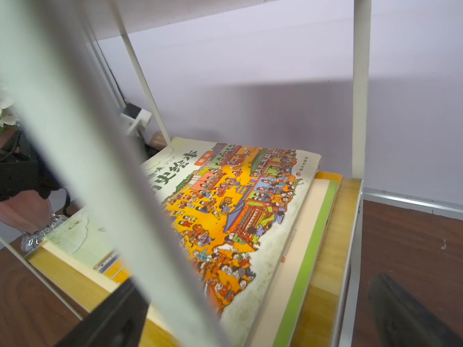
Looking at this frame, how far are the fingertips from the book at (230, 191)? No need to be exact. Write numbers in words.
Six inches
